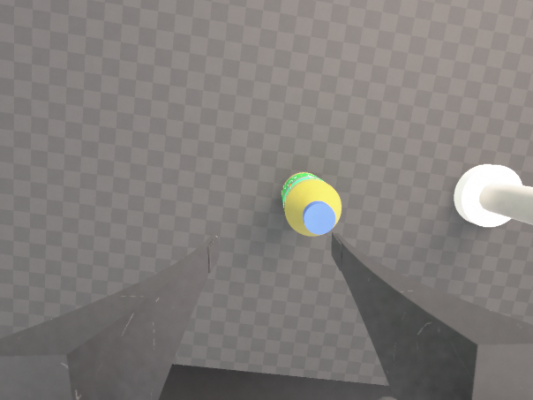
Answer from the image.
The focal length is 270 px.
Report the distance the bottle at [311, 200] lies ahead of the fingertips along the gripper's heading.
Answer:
4.4 inches
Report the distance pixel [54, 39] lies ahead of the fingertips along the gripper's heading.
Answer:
9.2 inches
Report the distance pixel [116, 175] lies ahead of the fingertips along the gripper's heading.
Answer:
9.2 inches
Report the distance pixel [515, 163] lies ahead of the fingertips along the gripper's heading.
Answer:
9.3 inches
